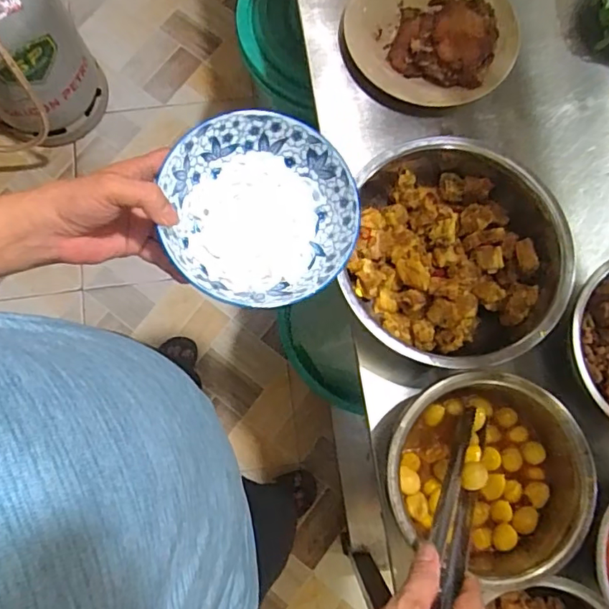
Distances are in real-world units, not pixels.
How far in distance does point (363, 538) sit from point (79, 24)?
1.483 metres

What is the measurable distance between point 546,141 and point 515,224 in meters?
0.128

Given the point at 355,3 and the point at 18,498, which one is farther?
the point at 355,3

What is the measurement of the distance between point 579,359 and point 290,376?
0.827 metres

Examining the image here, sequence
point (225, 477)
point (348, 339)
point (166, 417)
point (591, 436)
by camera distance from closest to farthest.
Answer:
point (166, 417) → point (225, 477) → point (591, 436) → point (348, 339)

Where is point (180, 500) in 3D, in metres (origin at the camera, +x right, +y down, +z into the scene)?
(-0.068, 0.108, 0.292)

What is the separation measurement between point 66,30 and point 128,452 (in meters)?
1.194

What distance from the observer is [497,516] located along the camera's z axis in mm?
530

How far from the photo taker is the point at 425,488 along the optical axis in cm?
53.1

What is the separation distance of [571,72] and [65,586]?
75.0cm

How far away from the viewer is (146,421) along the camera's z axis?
0.986ft

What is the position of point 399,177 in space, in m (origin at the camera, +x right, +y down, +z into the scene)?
(0.107, -0.143, 0.595)

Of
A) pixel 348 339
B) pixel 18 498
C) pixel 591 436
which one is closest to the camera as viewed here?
pixel 18 498

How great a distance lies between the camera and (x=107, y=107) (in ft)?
4.647

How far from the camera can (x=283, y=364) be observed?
4.324 feet

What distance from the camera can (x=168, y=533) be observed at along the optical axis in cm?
27.3

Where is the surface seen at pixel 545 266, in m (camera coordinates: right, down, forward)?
(0.261, -0.041, 0.576)

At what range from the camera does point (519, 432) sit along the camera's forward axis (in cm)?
55.0

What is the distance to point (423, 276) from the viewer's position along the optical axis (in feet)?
1.846

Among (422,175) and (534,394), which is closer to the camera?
(534,394)

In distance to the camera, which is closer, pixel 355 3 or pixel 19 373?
pixel 19 373

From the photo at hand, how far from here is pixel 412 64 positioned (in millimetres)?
645

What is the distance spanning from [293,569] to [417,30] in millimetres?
1142
